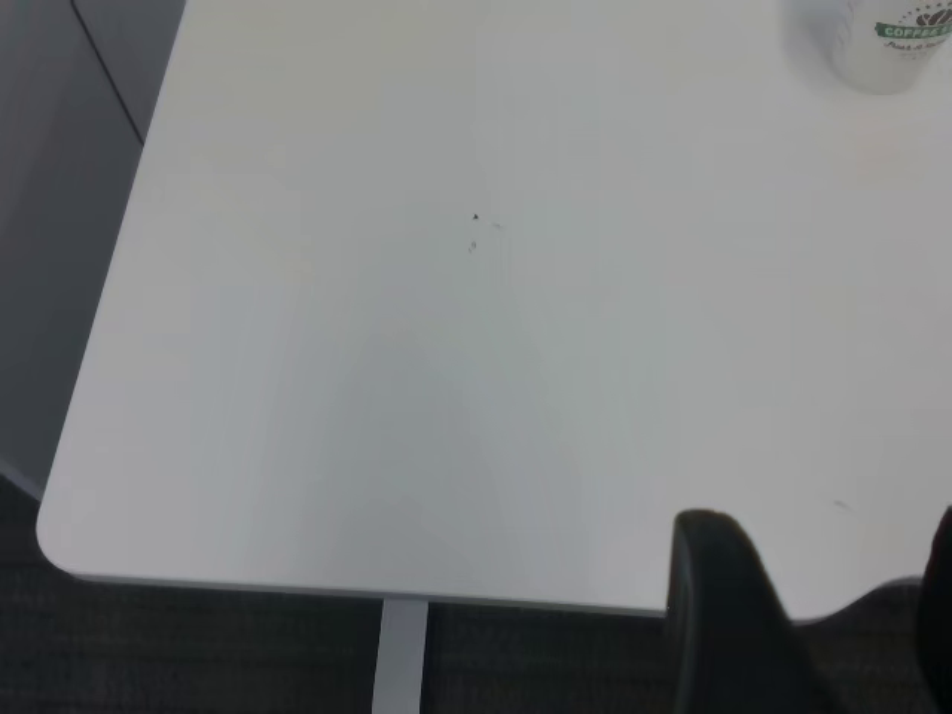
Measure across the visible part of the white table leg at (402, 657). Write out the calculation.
Physical size ≈ 5.7 cm
Opposite edges: (378, 655), (422, 659)
Apparent size = √((422 − 378)² + (659 − 655)²) = 44 px
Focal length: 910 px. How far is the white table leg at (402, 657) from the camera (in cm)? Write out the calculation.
Distance = focal length × physical size ÷ apparent size = 910 × 5.7 ÷ 44 = 117.9 cm
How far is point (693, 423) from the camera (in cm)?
49.9
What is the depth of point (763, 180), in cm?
57.1
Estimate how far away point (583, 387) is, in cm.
51.0
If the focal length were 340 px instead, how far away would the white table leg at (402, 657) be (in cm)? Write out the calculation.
Distance = focal length × physical size ÷ apparent size = 340 × 5.7 ÷ 44 = 44.0 cm
